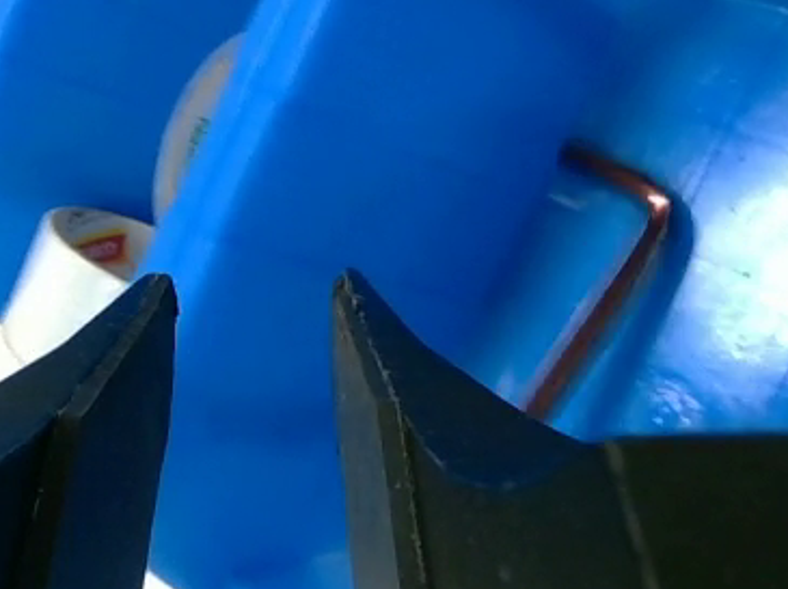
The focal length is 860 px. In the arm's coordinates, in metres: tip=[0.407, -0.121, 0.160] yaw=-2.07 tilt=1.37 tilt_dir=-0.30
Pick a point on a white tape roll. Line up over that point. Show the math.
White tape roll: pixel (76, 275)
Where the gripper would land: (608, 384)
Offset right in the picture ≈ -0.135 m
Offset up in the picture ≈ 0.045 m
Picture right, in the arm's axes = (cos(yaw), sin(yaw)) = (cos(-2.07), sin(-2.07)) = (-0.479, -0.878)
Picture up, in the arm's axes = (-sin(yaw), cos(yaw)) = (0.878, -0.479)
Move = offset right × picture right + offset up × picture up = -0.135 × (-0.479, -0.878) + 0.045 × (0.878, -0.479) = (0.104, 0.097) m
Target = tip + move = (0.407, -0.121) + (0.104, 0.097) = (0.511, -0.024) m
Length of the move = √(0.104² + 0.097²) = 0.142 m
Lined up before moving (within 0.02 m)? 0.142 ≥ 0.02, so no
